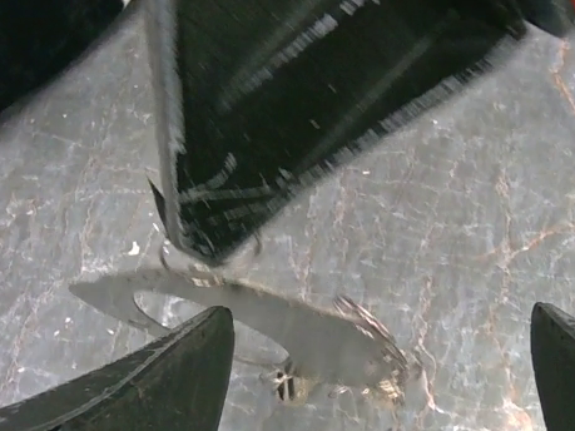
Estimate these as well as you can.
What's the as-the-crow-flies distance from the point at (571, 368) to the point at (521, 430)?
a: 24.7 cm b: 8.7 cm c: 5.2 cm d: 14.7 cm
a
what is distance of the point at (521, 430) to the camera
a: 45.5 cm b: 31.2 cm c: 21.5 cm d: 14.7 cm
b
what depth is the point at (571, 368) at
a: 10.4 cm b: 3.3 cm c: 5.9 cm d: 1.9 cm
a
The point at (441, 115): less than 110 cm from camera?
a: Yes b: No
a
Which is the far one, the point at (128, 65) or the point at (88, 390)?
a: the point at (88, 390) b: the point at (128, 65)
b
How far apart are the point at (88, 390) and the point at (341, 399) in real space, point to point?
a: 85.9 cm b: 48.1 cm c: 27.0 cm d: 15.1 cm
c
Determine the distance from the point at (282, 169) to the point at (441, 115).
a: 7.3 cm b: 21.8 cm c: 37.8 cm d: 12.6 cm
c
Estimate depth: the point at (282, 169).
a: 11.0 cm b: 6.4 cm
a
